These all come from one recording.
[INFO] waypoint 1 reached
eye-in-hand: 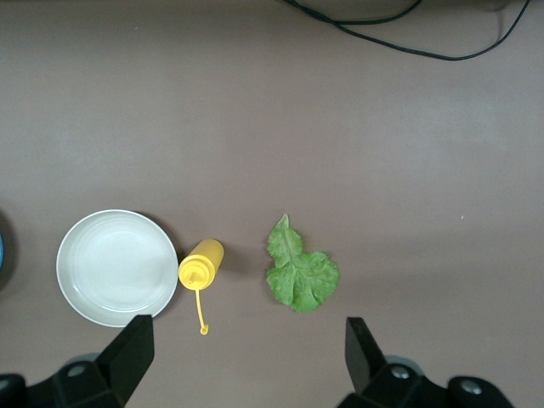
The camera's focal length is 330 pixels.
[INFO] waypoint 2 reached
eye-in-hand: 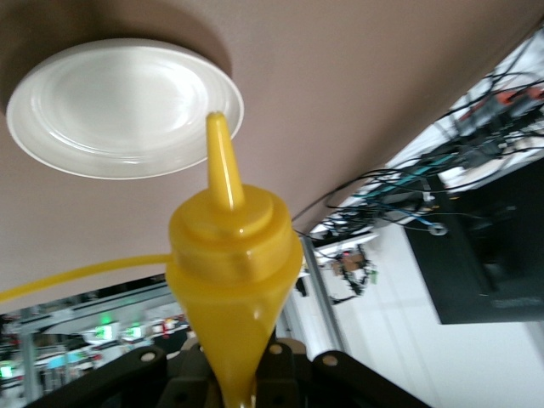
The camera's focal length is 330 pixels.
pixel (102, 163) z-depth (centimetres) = 37.1
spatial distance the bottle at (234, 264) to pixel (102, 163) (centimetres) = 33.7
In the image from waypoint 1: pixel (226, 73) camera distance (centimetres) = 54.8
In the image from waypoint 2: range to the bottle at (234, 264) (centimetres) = 9.6
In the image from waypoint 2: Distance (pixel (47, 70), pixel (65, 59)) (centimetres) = 1.8
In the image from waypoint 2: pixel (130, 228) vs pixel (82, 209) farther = pixel (130, 228)
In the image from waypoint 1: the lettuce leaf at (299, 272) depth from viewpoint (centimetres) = 56.4
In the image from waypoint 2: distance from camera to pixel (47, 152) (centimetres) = 31.5
